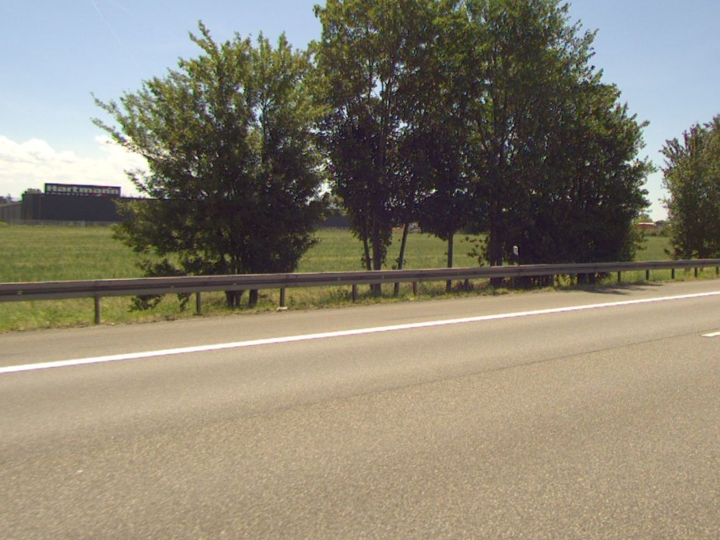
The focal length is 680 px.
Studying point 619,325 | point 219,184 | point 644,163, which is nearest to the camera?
point 619,325

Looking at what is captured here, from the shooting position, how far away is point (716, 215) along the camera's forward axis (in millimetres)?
38293

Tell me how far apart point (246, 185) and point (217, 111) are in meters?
2.01

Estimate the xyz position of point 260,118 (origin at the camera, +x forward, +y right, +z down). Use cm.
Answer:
(1874, -275, -402)

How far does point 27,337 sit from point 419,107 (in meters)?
17.5

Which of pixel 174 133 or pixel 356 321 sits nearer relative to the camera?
pixel 356 321

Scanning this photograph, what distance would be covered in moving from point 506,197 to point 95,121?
1469 cm

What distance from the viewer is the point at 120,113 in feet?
59.7

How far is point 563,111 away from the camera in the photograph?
26.9 meters

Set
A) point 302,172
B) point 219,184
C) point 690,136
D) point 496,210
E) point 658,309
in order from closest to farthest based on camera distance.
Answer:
1. point 658,309
2. point 219,184
3. point 302,172
4. point 496,210
5. point 690,136

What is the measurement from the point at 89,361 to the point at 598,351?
656 cm

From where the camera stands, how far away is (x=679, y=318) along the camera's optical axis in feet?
41.1

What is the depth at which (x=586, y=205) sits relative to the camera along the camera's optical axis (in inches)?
1167

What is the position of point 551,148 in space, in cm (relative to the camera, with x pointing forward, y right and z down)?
(2631, 754, -459)

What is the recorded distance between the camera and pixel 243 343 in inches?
395

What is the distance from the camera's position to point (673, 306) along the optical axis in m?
14.8

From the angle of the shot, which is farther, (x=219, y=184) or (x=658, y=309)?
(x=219, y=184)

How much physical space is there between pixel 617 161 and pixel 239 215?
743 inches

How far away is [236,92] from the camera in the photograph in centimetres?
1854

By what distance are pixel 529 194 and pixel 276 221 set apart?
1213cm

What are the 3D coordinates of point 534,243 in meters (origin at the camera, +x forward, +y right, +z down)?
(26.12, 6.75, -1.01)

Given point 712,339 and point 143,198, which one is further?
point 143,198

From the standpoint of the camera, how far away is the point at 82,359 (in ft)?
29.2
